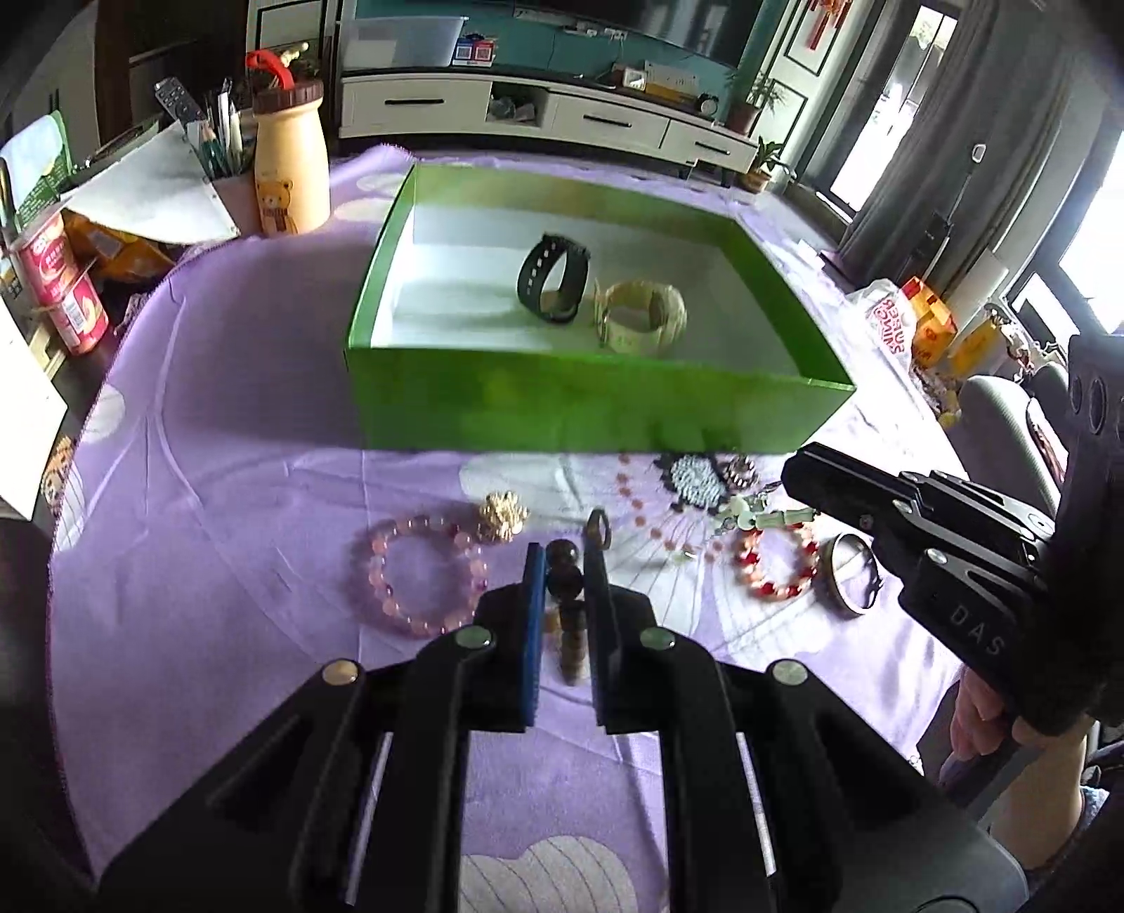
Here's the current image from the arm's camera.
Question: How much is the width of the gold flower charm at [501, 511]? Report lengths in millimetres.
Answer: It's about 22 millimeters across.

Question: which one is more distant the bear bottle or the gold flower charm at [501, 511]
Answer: That would be the bear bottle.

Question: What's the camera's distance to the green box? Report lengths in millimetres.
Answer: 165 millimeters.

